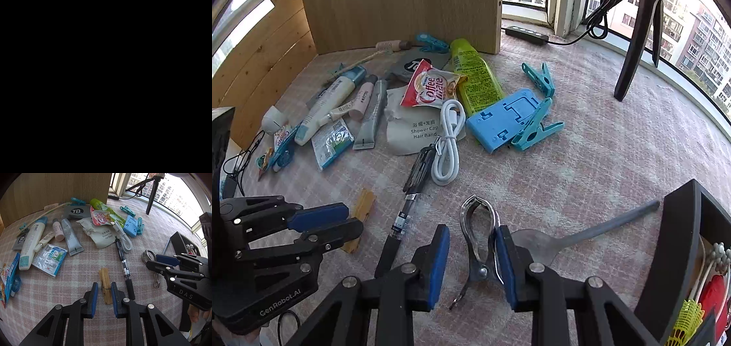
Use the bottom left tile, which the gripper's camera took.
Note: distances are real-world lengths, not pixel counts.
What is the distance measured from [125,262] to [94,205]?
206mm

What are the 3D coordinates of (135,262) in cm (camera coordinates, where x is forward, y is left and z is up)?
(18.2, -7.2, 0.1)

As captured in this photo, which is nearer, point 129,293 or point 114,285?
point 114,285

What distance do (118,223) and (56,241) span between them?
15.8cm

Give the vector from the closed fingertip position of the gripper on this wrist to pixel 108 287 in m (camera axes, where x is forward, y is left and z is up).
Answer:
(0.002, -0.006, -0.006)

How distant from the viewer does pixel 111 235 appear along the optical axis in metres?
0.188

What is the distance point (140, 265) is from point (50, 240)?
9.04 inches

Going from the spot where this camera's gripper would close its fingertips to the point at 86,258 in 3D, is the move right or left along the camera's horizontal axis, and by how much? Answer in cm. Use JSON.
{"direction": "left", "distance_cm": 3.7}

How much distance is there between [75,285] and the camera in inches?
5.62

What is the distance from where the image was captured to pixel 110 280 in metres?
0.158

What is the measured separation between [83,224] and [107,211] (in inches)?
3.22

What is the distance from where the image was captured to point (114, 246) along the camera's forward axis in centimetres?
18.8

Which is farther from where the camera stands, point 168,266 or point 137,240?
point 137,240

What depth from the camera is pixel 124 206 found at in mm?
273

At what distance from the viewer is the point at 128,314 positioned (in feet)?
0.198

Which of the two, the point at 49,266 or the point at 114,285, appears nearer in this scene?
the point at 114,285

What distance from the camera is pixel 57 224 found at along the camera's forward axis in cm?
16.7

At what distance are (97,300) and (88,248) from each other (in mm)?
109

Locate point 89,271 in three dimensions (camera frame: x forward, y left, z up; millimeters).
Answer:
(157, 30, -17)

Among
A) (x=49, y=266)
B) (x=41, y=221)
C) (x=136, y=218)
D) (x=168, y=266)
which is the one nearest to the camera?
(x=168, y=266)

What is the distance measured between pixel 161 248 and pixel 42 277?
0.339 metres

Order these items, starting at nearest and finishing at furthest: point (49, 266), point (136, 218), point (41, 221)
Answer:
1. point (49, 266)
2. point (41, 221)
3. point (136, 218)

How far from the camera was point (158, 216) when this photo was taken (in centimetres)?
32.4

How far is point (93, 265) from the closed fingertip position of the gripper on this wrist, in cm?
4.9

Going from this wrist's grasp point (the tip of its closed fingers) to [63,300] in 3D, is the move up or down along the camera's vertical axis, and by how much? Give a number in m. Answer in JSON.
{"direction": "down", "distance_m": 0.035}

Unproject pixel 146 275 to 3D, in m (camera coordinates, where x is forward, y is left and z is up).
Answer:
(0.176, -0.100, -0.029)

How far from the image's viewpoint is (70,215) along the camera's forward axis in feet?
0.641
